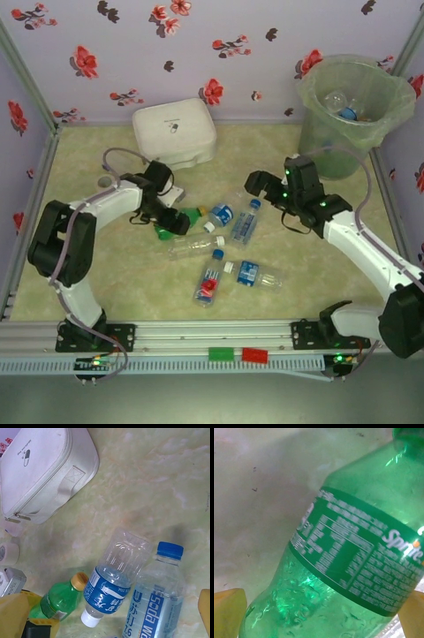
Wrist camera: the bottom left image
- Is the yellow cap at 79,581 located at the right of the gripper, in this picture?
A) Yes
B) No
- B
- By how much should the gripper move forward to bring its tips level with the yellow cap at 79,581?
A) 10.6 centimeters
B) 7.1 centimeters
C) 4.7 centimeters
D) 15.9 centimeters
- D
